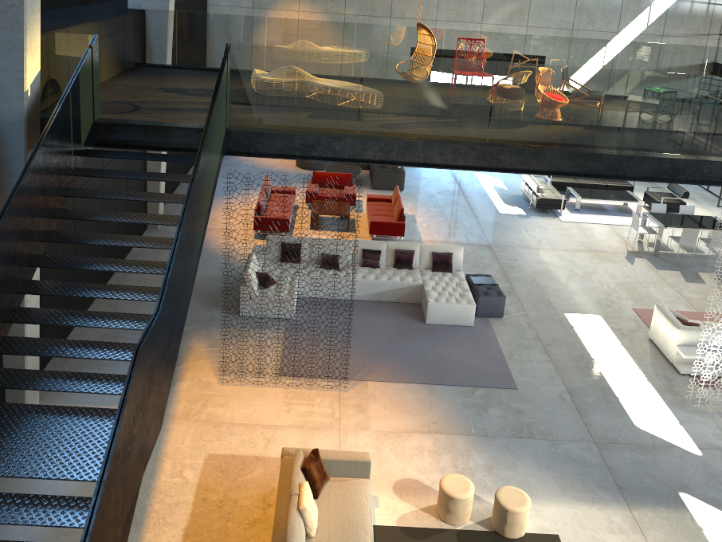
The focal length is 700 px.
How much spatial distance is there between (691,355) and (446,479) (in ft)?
17.7

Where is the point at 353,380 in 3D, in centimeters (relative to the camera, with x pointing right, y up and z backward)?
(-12, -162, -1097)

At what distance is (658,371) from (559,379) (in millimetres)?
1799

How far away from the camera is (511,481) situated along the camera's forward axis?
9281 millimetres

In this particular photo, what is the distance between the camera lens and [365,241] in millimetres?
13745

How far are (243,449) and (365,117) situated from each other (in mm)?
7947

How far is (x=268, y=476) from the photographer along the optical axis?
8987mm

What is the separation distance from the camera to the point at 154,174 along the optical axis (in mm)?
8561

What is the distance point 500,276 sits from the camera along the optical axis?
14812 mm

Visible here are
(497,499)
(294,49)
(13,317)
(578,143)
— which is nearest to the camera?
(13,317)

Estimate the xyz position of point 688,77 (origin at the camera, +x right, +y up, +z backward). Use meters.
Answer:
(9.39, 5.51, -19.65)

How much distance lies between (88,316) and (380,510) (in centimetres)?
401

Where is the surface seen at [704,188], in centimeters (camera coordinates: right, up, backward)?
(1075, 259, -2205)

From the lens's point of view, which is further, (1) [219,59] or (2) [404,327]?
(1) [219,59]

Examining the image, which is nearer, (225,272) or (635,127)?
(635,127)

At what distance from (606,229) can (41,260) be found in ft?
46.4

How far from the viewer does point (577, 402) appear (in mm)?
10942

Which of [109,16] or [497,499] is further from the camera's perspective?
[109,16]

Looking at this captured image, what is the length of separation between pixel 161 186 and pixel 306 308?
4.93m

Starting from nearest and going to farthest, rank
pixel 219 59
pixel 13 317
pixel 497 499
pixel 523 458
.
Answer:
pixel 13 317 < pixel 497 499 < pixel 523 458 < pixel 219 59

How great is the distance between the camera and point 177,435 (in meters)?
9.51

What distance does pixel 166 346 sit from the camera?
6596 mm

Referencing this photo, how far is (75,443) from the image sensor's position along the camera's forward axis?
6.29 meters
